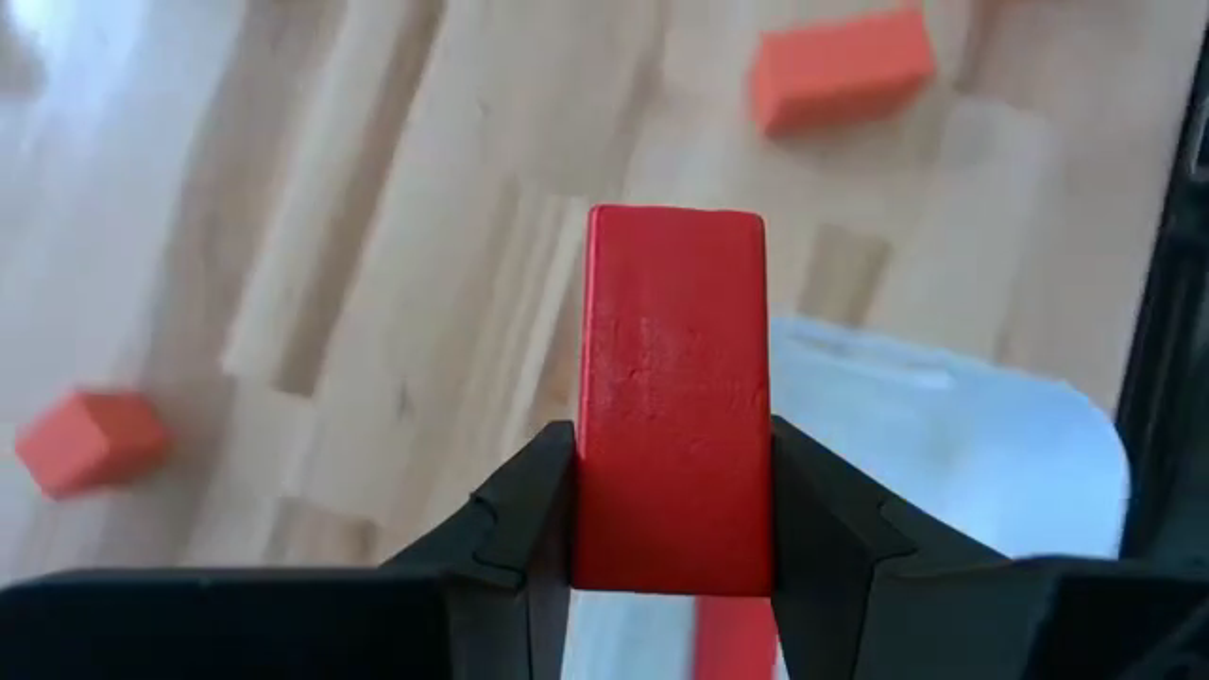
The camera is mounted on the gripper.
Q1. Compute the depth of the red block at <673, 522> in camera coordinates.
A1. approximately 0.087 m

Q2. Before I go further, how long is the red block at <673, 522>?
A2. approximately 0.058 m

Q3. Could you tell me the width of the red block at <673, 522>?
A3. approximately 0.028 m

